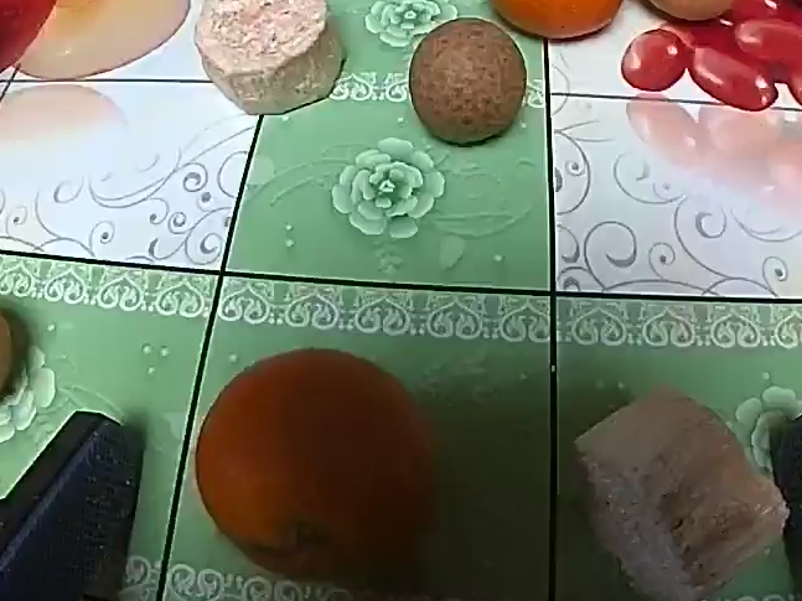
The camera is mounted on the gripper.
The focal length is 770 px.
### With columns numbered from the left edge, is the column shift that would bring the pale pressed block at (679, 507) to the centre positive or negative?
Negative

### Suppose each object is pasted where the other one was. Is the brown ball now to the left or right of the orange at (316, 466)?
Left

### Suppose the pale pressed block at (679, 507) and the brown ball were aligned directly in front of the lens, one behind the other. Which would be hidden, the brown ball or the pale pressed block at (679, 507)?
The brown ball

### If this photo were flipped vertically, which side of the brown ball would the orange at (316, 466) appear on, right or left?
Left

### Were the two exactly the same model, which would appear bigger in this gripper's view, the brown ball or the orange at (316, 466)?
The orange

